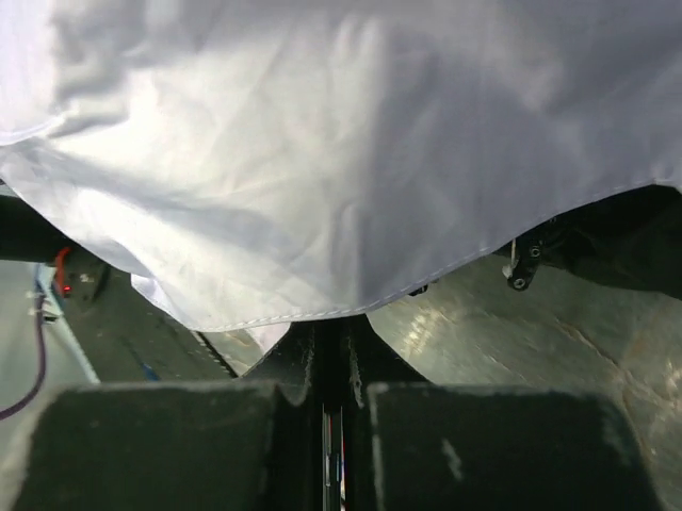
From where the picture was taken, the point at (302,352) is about 0.094 meters away.
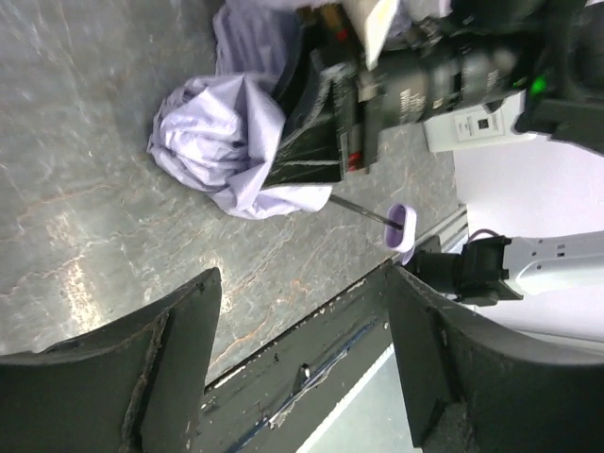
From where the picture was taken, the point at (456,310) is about 0.096 meters away.
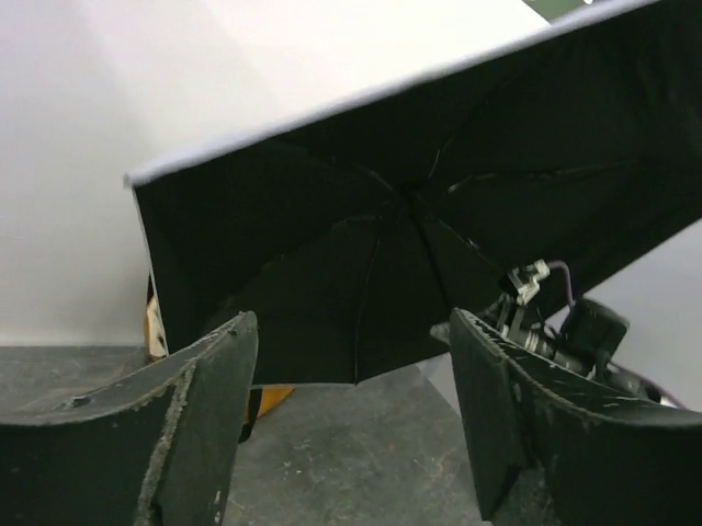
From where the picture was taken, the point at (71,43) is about 0.618 meters away.
